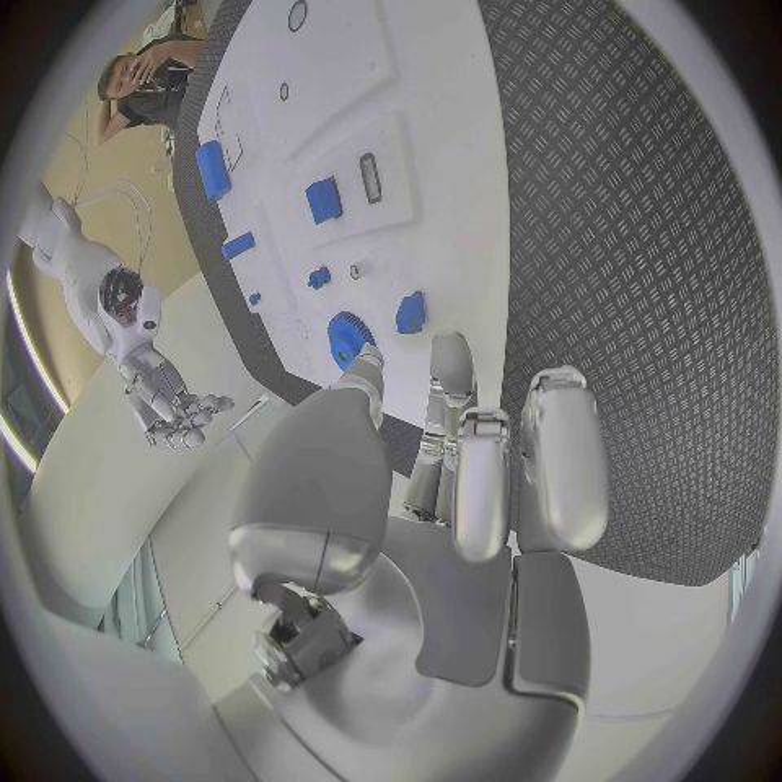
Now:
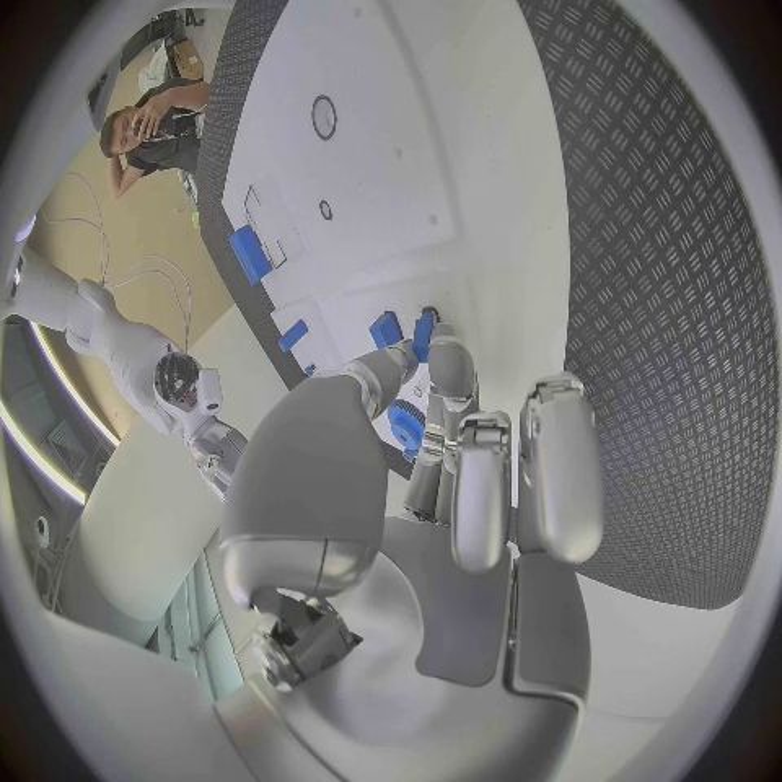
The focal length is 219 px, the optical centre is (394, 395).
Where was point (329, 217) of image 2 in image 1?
[286, 97]
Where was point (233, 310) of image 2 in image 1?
[197, 278]
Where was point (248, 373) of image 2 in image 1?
[205, 347]
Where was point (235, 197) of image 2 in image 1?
[209, 118]
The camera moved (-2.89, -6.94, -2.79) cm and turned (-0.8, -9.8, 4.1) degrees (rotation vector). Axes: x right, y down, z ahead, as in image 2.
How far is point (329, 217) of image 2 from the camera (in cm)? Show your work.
Match in image 1: (286, 97)
Lens distortion: too large to triangulate
Estimated depth ≈ 13.0 cm
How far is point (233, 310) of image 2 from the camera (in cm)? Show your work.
Match in image 1: (197, 278)
Lens distortion: too large to triangulate
Estimated depth ≈ 124.7 cm
